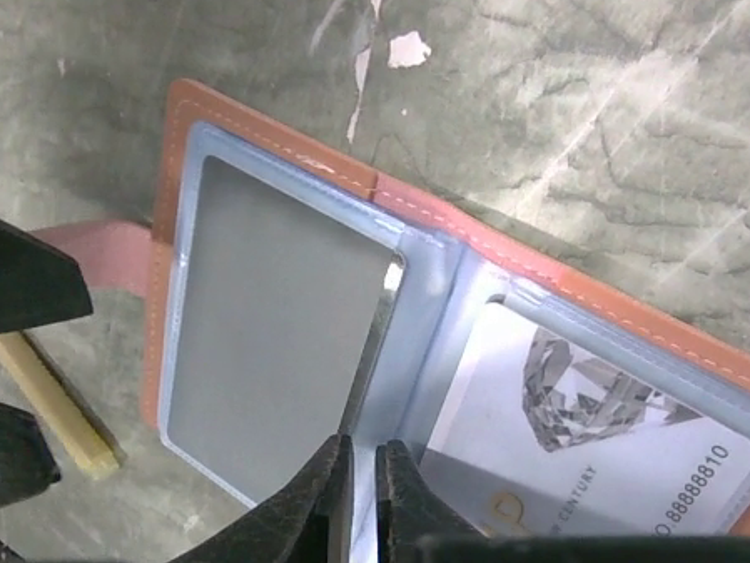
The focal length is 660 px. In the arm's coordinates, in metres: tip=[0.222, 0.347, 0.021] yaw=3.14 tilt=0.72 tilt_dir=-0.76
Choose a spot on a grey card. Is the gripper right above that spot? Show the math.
Grey card: at (278, 334)
Going straight down, the gripper lands at: (401, 426)
Error right in the image ~ -0.027 m
Error up in the image ~ 0.022 m
Image right, in the arm's axes = (cos(yaw), sin(yaw)) = (cos(3.14), sin(3.14)) = (-1.000, 0.002)
Image up, in the arm's axes = (-sin(yaw), cos(yaw)) = (-0.002, -1.000)
Move = error right * image right + error up * image up = -0.027 * (-1.000, 0.002) + 0.022 * (-0.002, -1.000) = (0.027, -0.022) m
New position = tip + move = (0.222, 0.347) + (0.027, -0.022) = (0.249, 0.325) m
Distance to move = sqrt(0.027**2 + (-0.022)**2) = 0.035 m
Lined up (within 0.02 m)? 0.035 >= 0.02, so no
